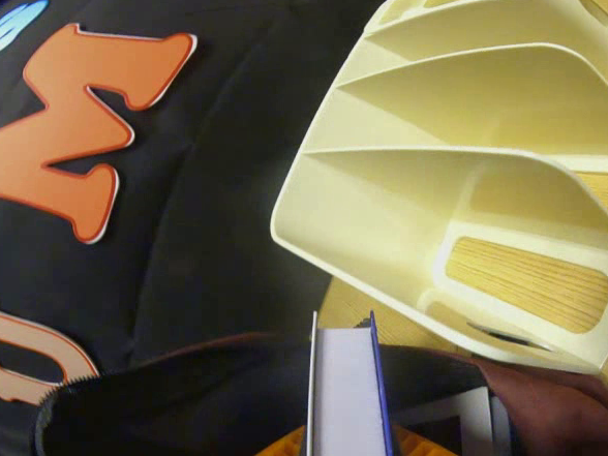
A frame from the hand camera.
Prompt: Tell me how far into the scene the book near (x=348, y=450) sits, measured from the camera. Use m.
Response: Approximately 0.097 meters.

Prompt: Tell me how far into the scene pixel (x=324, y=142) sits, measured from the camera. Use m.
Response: Approximately 0.293 meters.

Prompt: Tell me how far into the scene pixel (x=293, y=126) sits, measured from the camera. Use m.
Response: Approximately 0.487 meters.

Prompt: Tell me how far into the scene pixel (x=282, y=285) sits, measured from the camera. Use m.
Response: Approximately 0.527 meters.

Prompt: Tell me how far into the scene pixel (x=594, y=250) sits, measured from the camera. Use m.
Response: Approximately 0.170 meters.

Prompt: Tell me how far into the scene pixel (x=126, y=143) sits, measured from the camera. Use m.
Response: Approximately 0.401 meters.

